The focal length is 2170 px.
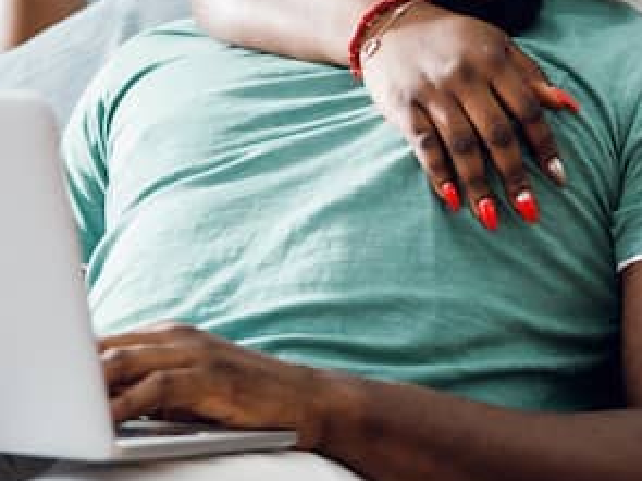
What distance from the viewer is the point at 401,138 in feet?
5.06

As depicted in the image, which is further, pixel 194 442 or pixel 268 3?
pixel 268 3

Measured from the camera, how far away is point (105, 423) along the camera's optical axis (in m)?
1.11

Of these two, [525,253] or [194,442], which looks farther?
[525,253]

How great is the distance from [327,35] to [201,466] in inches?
20.8

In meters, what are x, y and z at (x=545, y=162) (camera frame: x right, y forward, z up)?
(0.15, 1.48, 0.05)

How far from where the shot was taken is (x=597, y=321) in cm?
151

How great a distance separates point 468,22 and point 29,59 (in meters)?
0.90

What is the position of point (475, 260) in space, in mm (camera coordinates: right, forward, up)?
(105, 1478, -13)

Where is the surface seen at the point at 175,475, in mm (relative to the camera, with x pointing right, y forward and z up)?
(-78, 1163, -126)

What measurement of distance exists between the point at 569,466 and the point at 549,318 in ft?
0.60

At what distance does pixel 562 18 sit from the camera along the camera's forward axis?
1.70 m

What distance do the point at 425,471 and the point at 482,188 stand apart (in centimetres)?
23

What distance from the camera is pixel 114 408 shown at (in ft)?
4.02

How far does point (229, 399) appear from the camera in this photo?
1265 mm

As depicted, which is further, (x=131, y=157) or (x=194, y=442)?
(x=131, y=157)

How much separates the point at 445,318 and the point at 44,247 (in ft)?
1.36

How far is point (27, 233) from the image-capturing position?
3.63 feet

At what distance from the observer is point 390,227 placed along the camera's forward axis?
58.4 inches

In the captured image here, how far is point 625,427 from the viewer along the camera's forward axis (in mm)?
1331

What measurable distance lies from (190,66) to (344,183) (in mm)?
264
